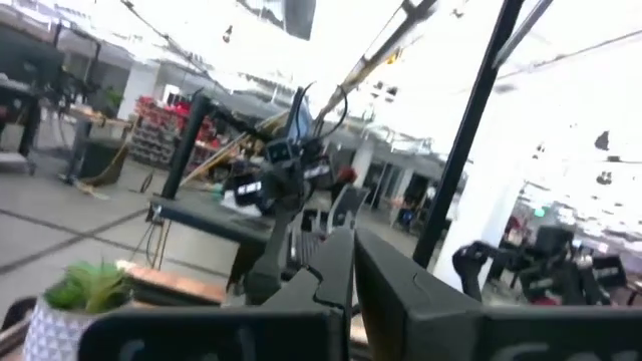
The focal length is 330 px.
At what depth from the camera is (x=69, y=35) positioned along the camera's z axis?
4464 millimetres

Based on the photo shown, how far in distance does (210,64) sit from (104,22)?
5.172 ft

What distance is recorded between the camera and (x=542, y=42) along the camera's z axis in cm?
308.2

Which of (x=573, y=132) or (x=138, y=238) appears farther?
(x=573, y=132)

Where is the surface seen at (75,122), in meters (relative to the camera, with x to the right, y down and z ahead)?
(-3.234, -0.792, 4.188)

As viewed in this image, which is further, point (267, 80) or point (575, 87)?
point (267, 80)

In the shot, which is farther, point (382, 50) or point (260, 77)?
point (260, 77)

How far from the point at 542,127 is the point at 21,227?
5370 mm

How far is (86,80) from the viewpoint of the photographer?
463.0cm

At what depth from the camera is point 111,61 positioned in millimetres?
4635

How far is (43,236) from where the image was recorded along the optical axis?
2677 millimetres

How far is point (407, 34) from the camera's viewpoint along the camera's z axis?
2398 millimetres

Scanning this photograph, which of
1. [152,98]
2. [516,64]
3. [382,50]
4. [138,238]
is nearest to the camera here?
[382,50]

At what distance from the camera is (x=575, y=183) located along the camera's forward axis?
13.198 ft

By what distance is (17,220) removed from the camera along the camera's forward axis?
2.776 metres

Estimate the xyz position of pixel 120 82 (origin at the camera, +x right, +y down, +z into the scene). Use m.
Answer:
(-2.952, -1.467, 4.680)

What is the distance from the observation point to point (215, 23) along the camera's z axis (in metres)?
4.503

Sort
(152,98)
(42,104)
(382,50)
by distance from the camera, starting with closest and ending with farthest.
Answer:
(382,50)
(42,104)
(152,98)

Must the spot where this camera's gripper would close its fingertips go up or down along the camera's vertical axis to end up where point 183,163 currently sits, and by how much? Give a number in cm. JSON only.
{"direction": "up", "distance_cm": 9.1}

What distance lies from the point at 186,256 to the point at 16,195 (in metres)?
1.835

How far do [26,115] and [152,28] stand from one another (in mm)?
1928

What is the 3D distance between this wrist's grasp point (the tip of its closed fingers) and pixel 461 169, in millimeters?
768

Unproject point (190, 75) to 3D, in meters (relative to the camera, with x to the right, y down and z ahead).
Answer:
(-1.928, -1.555, 4.658)

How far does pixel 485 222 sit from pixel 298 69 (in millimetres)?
3150

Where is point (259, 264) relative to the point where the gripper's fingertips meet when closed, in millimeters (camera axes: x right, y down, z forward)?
(-171, 183, 702)

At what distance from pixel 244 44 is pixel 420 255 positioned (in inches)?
177.31

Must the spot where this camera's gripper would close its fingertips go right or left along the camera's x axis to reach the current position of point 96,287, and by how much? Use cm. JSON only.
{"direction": "left", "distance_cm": 37.3}
